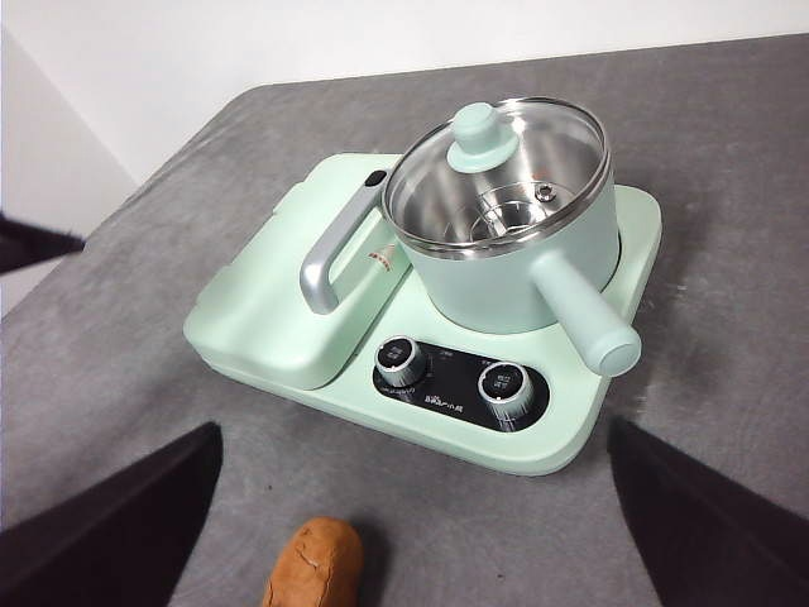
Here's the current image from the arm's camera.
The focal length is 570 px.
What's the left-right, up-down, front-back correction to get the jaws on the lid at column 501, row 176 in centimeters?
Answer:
Right by 5.6 centimeters / up by 1.4 centimeters / forward by 27.3 centimeters
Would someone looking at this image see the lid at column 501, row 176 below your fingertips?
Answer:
No
